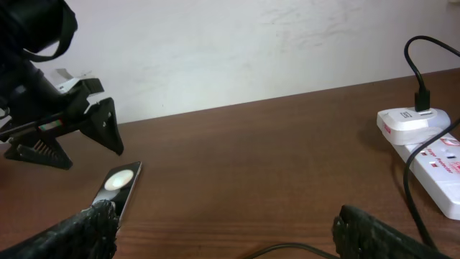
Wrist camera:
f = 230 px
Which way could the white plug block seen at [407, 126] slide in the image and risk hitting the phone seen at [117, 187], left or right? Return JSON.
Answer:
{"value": "left"}
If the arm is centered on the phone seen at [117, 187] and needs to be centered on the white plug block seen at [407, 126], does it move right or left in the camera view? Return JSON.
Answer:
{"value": "right"}
